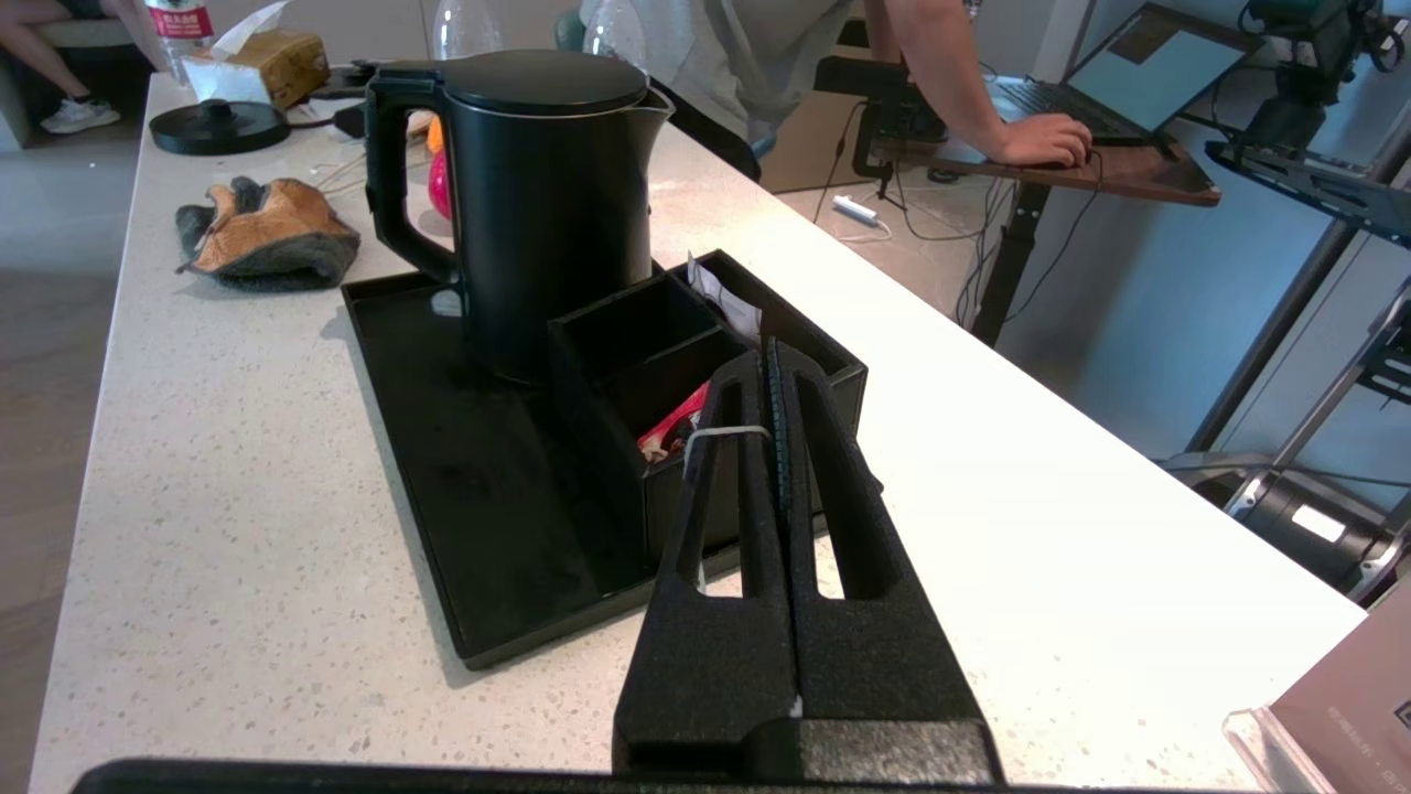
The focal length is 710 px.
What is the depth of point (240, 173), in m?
0.755
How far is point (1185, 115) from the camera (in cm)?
116.4
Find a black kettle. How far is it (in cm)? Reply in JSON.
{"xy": [551, 114], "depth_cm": 38.4}
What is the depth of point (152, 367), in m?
0.486
